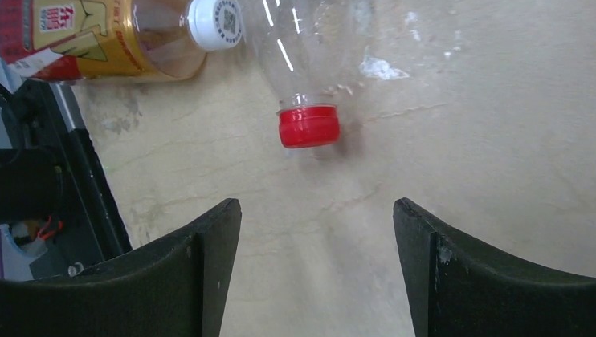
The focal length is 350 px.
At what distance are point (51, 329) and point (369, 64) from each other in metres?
0.189

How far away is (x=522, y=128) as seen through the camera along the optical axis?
16.7 cm

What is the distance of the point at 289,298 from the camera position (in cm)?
23.6

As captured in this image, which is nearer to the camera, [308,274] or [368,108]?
[368,108]

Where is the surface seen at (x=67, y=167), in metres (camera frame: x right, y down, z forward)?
(-0.204, -0.001, 0.318)

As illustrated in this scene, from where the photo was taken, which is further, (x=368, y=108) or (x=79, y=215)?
(x=79, y=215)

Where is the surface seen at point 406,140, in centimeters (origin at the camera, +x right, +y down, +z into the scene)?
(6.2, -1.6, 19.4)

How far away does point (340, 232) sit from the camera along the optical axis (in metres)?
0.216

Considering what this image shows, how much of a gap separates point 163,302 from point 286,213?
0.513ft

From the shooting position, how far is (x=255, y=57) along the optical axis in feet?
0.780

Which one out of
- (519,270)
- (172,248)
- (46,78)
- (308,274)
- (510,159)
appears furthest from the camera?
(46,78)

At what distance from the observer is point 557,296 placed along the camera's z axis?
0.045 m

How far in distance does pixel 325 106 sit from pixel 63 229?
287mm

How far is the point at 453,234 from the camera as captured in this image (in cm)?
9.9

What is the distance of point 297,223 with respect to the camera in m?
0.229

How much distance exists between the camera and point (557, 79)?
0.522 feet

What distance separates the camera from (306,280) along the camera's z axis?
0.750 feet

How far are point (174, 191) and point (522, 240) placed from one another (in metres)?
0.239

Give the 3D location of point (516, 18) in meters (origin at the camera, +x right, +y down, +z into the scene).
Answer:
(0.110, -0.076, 0.166)

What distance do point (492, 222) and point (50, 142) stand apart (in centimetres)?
36.7

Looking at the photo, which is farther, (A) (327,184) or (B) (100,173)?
(B) (100,173)

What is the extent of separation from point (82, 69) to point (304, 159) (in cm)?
16.1

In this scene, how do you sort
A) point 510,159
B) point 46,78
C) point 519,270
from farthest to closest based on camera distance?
point 46,78 > point 510,159 > point 519,270
